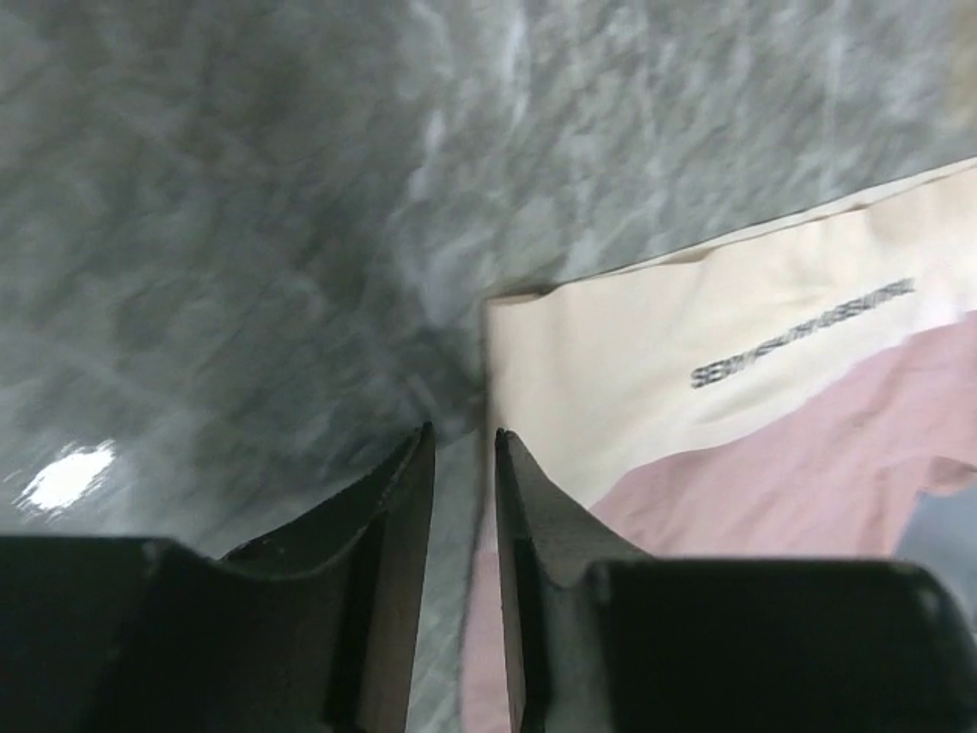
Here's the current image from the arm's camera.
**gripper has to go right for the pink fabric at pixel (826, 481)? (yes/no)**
yes

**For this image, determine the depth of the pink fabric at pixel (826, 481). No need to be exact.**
approx. 30 centimeters

